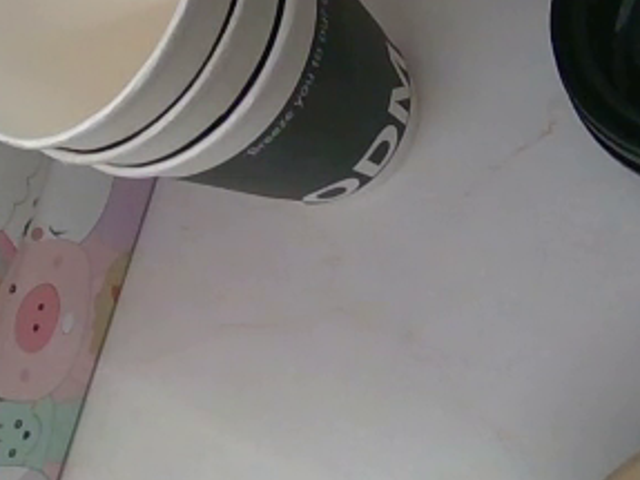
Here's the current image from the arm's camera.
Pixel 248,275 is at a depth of 341 mm.
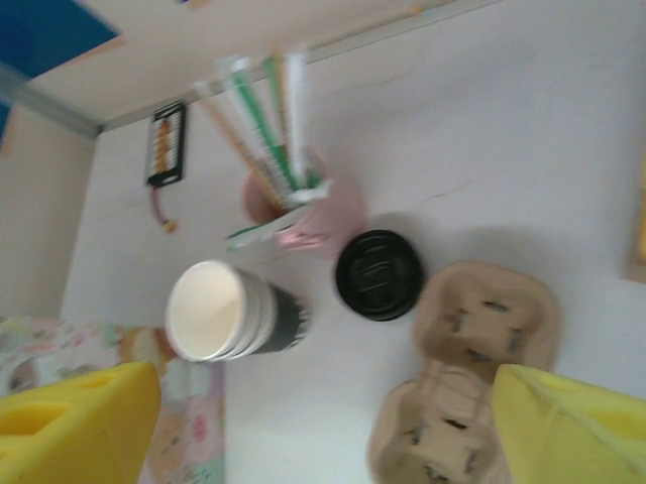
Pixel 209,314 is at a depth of 387 mm.
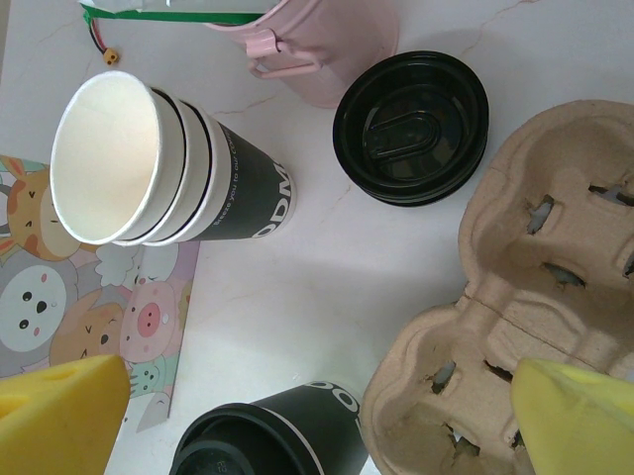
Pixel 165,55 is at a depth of 388 mm.
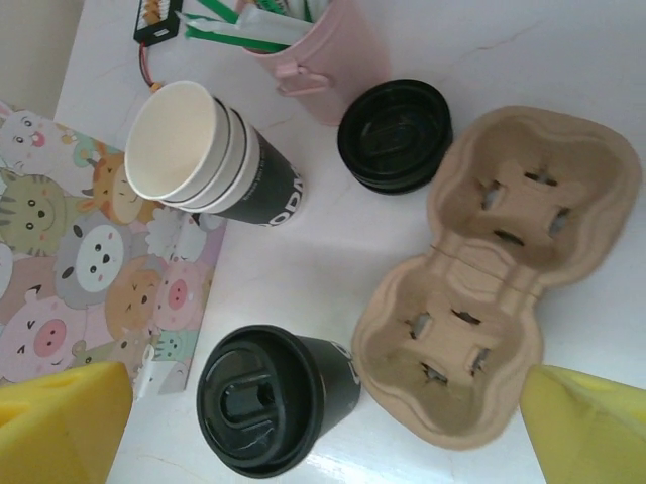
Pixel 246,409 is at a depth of 228 mm.
